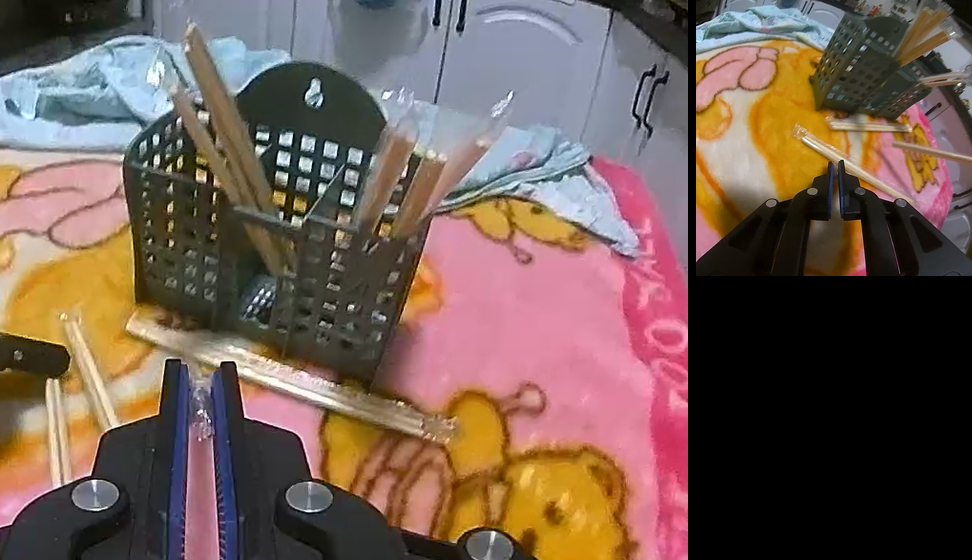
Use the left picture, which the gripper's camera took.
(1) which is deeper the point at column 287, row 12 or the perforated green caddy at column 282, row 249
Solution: point at column 287, row 12
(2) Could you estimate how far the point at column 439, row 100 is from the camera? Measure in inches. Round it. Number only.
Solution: 59
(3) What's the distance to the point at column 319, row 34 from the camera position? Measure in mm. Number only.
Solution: 1458
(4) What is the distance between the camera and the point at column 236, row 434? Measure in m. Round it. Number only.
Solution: 0.10
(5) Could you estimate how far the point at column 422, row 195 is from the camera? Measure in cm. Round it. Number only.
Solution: 26
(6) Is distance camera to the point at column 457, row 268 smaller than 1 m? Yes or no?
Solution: yes
